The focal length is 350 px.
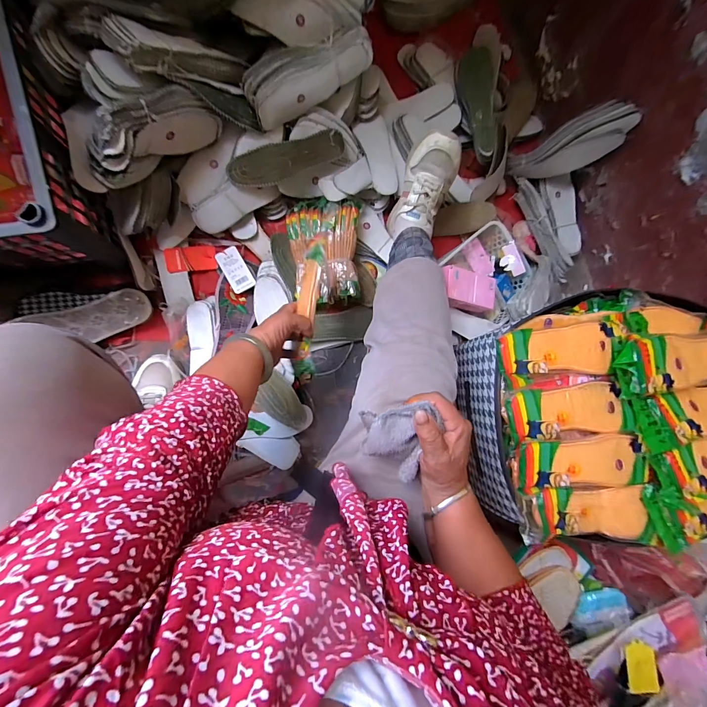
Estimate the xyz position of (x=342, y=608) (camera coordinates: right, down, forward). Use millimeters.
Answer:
(-6, 138, 189)

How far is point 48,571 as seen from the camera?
0.159 meters

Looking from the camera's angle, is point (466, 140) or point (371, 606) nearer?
point (371, 606)

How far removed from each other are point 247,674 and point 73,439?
0.269 metres

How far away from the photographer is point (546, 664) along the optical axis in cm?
31.0

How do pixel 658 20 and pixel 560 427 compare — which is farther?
pixel 658 20

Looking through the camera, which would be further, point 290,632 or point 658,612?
point 658,612

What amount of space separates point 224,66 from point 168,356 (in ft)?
1.682

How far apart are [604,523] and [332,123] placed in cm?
80.9

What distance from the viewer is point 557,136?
73.5 centimetres

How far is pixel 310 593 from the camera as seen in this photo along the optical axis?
18.2 centimetres

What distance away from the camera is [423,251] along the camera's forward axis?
0.616 metres

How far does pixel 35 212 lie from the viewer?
16.17 inches

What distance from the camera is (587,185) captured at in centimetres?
81.8

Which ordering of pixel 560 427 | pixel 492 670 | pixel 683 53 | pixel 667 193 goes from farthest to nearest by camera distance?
pixel 667 193
pixel 683 53
pixel 560 427
pixel 492 670

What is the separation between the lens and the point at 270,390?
2.199ft

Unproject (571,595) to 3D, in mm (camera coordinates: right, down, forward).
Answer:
(323, 359, 518)

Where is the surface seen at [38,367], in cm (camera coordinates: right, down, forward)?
(-26.6, 1.1, 29.6)

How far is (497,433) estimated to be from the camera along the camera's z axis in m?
0.493

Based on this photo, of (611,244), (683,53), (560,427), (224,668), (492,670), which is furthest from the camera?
(611,244)

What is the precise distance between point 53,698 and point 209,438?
21.2 cm

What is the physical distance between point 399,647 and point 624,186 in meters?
0.951

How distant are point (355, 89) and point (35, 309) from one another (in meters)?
0.720
